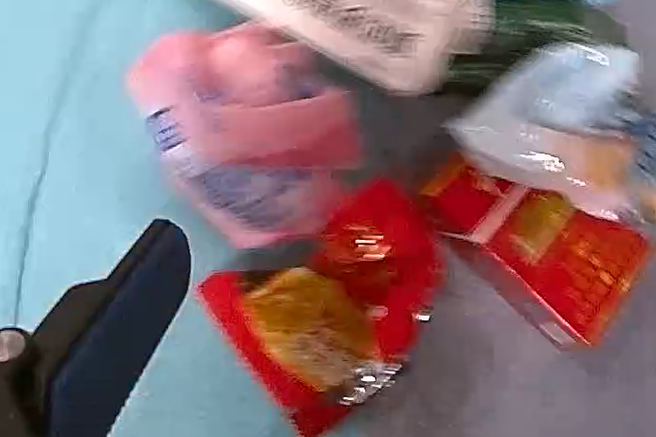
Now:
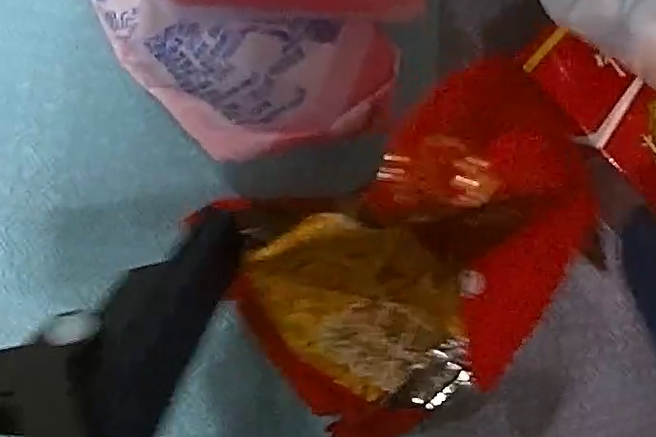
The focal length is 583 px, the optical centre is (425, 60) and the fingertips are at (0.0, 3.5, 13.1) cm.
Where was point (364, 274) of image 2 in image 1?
[313, 311]
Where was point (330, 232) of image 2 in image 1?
[293, 282]
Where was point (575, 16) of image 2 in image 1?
[471, 152]
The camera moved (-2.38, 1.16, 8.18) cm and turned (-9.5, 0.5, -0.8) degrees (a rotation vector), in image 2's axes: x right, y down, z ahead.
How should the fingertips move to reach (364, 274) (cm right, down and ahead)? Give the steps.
In image 1: (313, 311)
Lens distortion: too large to triangulate
Estimated depth ≈ 11.5 cm
Right of the camera ≈ -1.3 cm
Down from the camera ≈ 4.4 cm
From the fingertips = (right, down, depth) − fingertips = (-1.3, 4.4, 11.5) − (0.0, 3.5, 13.1) = (-1.3, 0.9, -1.6) cm
If I closed now, would that point be between the fingertips? yes
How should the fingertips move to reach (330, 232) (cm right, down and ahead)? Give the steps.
In image 1: (293, 282)
Lens distortion: too large to triangulate
Estimated depth ≈ 11.3 cm
Right of the camera ≈ -1.9 cm
Down from the camera ≈ 3.5 cm
From the fingertips = (right, down, depth) − fingertips = (-1.9, 3.5, 11.3) − (0.0, 3.5, 13.1) = (-1.9, 0.0, -1.8) cm
If I closed now, would that point be between the fingertips? yes
